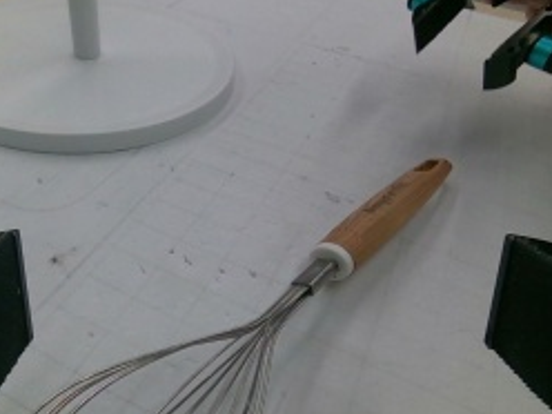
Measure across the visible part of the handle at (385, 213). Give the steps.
Physical size ≈ 1.9 cm
Opposite edges: (372, 198), (398, 228)
Size in the image = √((398 - 372)² + (228 - 198)²) = 40 px
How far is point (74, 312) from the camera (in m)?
0.196
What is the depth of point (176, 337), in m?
0.191
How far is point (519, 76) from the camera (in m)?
0.402
